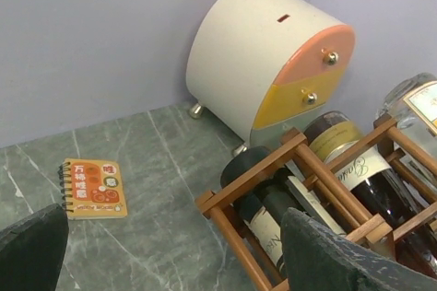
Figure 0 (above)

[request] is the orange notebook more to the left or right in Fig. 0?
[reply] left
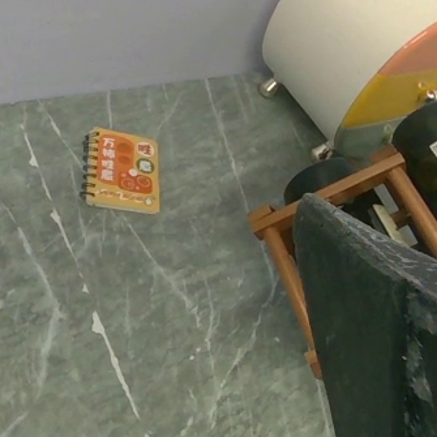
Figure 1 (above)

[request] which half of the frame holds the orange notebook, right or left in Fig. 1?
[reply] left
